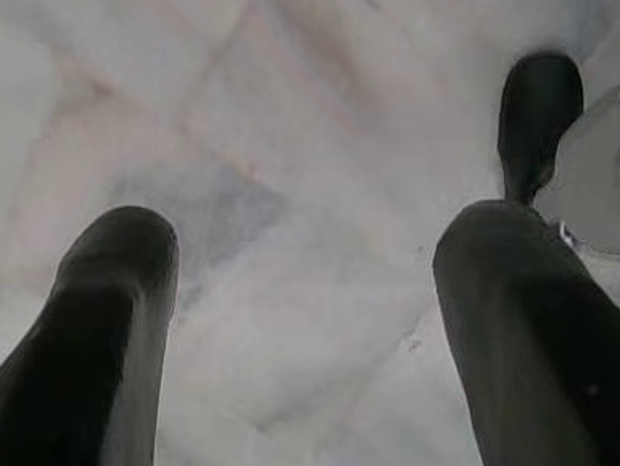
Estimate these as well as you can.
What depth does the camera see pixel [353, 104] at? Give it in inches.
About 24.0 inches.
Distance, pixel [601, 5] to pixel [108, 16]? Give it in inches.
Looks like 17.4 inches.
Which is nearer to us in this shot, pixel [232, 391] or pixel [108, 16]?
Closer: pixel [108, 16]
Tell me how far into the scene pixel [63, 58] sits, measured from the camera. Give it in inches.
It's 24.2 inches away.
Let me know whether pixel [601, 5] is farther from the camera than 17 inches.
Yes.
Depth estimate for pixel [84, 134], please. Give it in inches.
That's 25.1 inches.
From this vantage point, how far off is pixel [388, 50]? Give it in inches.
Approximately 23.4 inches.
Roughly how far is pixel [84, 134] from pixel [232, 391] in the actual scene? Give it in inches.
About 12.3 inches, straight-line.
